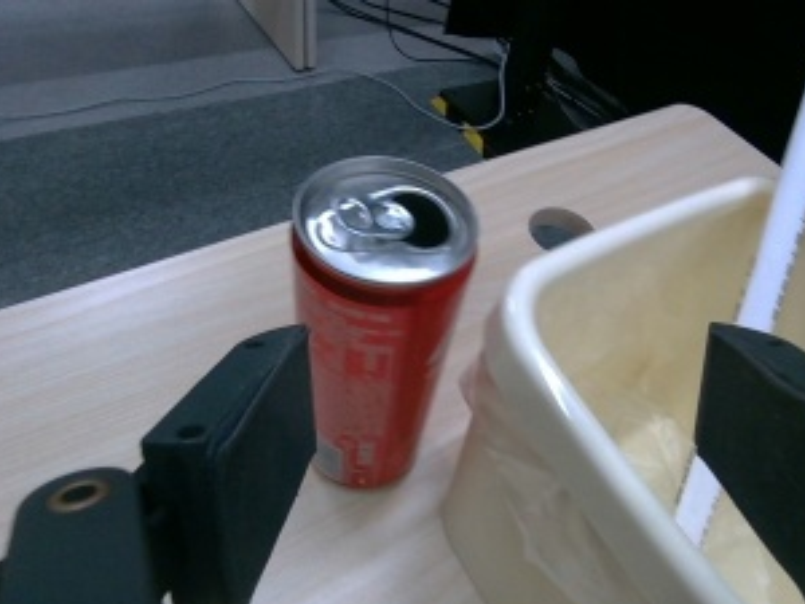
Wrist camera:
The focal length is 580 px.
How far should the jaws open to grab the red can?
a. 8.0 cm
b. 2.9 cm
c. 4.8 cm
c

How far into the scene is the red can, counting from the camera?
a. 7.7 cm
b. 16.6 cm
b

